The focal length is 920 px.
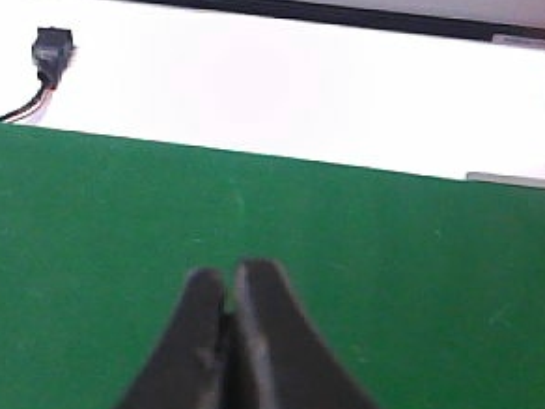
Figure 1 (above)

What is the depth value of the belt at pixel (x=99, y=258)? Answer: 357 mm
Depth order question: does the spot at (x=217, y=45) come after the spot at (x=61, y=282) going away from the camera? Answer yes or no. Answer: yes
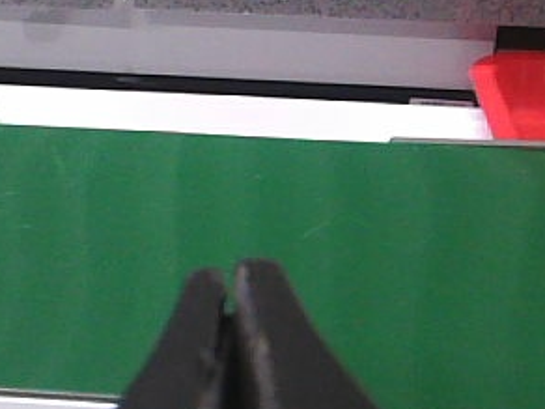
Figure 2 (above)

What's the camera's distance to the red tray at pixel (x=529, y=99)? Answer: 552 mm
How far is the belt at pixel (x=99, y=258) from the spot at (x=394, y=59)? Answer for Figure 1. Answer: 251 mm
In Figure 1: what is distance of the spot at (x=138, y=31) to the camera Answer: 546 mm
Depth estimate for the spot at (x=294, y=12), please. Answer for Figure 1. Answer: 560 mm
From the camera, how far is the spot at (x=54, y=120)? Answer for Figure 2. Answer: 536 mm
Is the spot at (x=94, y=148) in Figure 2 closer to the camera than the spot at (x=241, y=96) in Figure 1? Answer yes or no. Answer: yes
